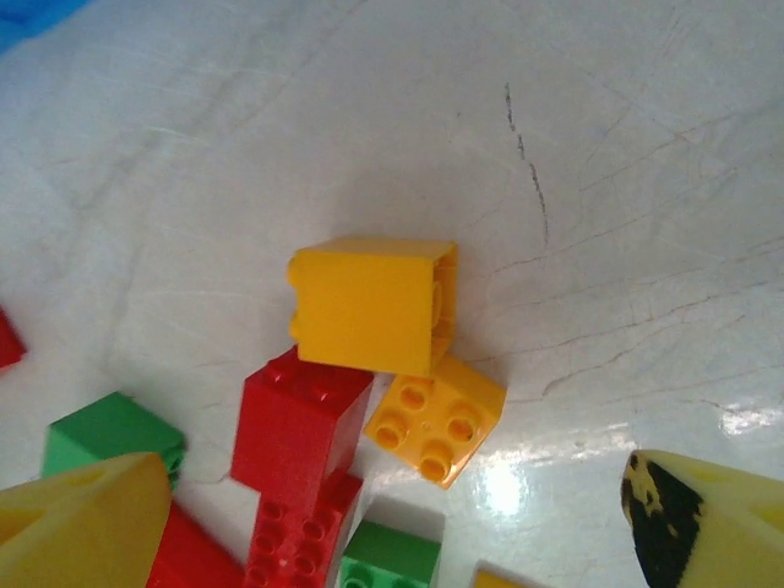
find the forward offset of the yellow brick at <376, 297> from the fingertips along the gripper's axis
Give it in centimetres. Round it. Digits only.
4

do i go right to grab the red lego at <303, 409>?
Nope

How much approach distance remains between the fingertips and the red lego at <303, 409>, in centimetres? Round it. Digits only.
4

